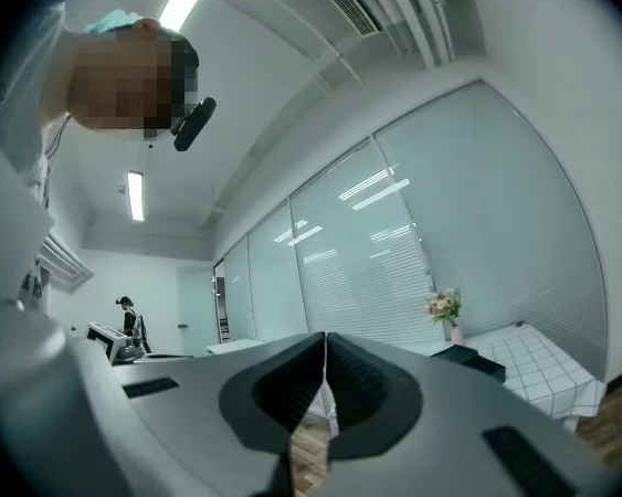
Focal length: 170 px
**Question:** Find the depth of point x=248, y=320.
**Answer:** 2.29 m

**Question:** Please compare point x=394, y=217 and point x=283, y=171 and say which is nearer to the camera.
**Answer:** point x=394, y=217

**Question:** whats closer to the camera point x=259, y=119 or point x=198, y=167
**Answer:** point x=259, y=119

